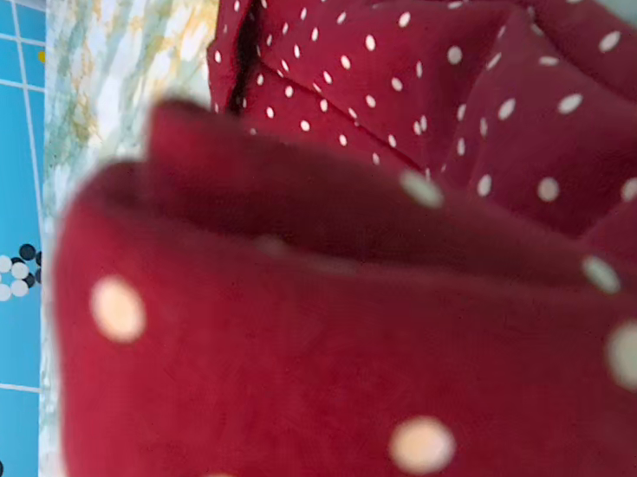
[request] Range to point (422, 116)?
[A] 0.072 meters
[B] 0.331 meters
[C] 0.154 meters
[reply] C
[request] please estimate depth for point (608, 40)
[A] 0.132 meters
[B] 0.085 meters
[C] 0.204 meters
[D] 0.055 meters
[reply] A
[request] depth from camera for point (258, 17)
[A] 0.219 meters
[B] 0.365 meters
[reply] A
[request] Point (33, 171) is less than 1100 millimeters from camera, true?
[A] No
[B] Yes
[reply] B
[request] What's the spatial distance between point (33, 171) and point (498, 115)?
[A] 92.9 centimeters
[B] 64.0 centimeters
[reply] B
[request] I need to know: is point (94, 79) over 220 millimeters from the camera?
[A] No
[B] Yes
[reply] B
